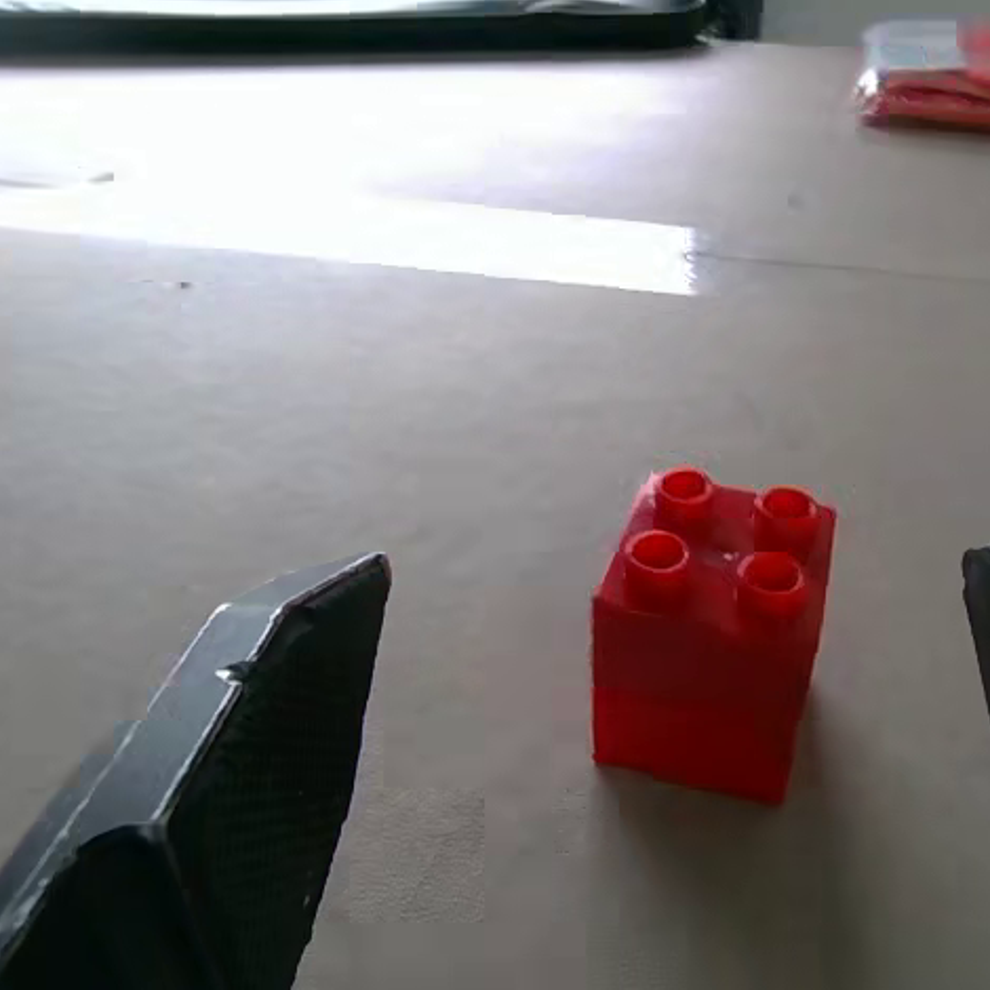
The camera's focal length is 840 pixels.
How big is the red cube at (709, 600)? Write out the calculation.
Actual size ~ 4.8 cm
Edge pixels: (671, 779), (734, 489)
Size in the image = sqrt((734 - 671)**2 + (779 - 489)**2) = 297 px
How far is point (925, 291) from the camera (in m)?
0.282
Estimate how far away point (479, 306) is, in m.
0.268
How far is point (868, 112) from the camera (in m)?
0.463
